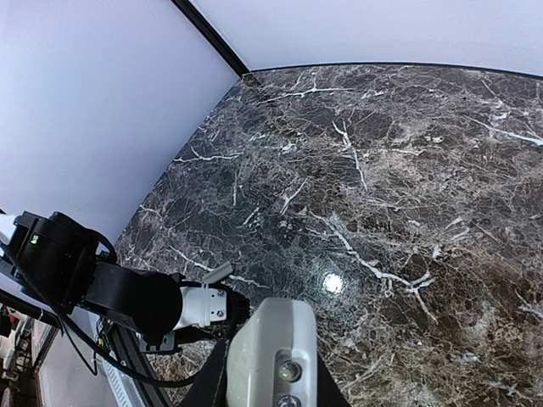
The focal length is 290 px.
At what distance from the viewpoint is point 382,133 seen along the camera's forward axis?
41.0 cm

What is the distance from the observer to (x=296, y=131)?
1.747 feet

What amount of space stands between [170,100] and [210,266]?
54.1cm

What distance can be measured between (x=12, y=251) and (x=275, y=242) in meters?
0.335

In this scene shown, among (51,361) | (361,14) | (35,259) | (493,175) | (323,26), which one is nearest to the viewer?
(35,259)

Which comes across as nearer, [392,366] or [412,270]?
[392,366]

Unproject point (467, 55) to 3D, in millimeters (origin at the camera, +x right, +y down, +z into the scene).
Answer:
(351, -257, 371)

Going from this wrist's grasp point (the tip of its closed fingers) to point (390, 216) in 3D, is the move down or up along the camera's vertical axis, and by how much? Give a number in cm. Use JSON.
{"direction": "up", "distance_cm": 3.7}

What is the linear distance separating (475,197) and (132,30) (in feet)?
2.815

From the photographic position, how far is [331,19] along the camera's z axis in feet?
1.664

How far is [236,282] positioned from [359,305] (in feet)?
0.628

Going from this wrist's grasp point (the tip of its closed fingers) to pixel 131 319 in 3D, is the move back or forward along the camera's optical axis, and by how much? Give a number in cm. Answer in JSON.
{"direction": "forward", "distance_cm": 10.0}

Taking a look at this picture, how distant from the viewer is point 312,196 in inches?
16.80

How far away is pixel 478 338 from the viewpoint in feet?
0.673

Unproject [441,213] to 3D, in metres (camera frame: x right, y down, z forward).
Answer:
(0.208, 0.010, 0.296)

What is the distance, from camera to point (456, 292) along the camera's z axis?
242mm

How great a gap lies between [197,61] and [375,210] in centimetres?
71.5

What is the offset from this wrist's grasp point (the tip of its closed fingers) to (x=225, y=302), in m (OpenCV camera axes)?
(-0.040, 0.050, 0.196)

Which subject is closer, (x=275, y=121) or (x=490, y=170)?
(x=490, y=170)

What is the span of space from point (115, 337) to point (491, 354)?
0.644 m

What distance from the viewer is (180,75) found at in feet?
2.546

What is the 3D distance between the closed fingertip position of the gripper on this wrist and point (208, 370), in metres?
0.025

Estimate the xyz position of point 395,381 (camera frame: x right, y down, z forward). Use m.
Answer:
(0.131, 0.176, 0.231)

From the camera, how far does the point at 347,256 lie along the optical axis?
343 mm

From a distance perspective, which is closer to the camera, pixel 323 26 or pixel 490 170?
pixel 490 170

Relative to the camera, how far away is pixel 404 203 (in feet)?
1.090

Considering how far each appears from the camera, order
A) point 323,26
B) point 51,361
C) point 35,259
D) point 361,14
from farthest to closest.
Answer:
point 51,361 > point 323,26 > point 361,14 > point 35,259
